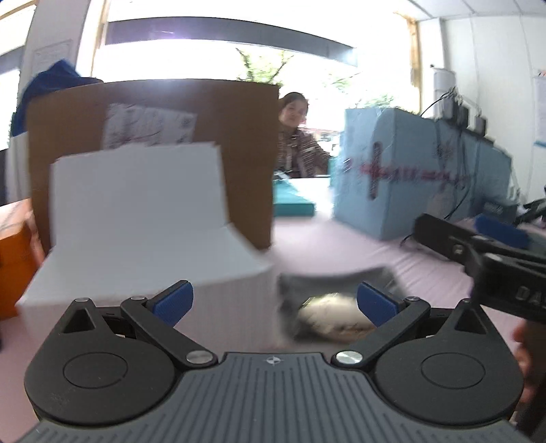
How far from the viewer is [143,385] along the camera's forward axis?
45mm

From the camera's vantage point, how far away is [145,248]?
0.789 feet

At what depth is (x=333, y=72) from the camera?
3686mm

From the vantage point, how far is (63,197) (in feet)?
0.69

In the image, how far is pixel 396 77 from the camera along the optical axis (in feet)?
9.78

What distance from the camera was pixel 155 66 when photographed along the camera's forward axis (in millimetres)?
2706

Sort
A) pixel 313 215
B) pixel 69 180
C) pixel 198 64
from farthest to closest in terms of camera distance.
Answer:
pixel 198 64 → pixel 313 215 → pixel 69 180

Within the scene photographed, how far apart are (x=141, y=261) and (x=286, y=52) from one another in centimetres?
414.7

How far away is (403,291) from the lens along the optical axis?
0.930 feet

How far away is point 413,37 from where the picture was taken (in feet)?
7.29

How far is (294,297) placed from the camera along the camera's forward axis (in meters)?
0.28

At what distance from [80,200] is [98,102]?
0.16 m

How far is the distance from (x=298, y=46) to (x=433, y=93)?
2.38 metres

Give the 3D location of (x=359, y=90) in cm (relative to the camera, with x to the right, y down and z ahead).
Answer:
(148.0, -230.9, 387.7)

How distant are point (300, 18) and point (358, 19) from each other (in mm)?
842

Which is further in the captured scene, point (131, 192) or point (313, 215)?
point (313, 215)

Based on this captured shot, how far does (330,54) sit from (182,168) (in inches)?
172.21

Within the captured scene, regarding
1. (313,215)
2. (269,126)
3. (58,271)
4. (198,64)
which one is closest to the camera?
(58,271)

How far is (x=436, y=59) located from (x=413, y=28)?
0.59 m

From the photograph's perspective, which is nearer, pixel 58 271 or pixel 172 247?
pixel 58 271

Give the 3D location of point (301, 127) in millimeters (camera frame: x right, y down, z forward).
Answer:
(163, -581, 1483)

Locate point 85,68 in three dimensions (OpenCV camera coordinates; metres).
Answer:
(-1.290, -1.056, 1.144)

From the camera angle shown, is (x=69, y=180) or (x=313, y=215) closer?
(x=69, y=180)
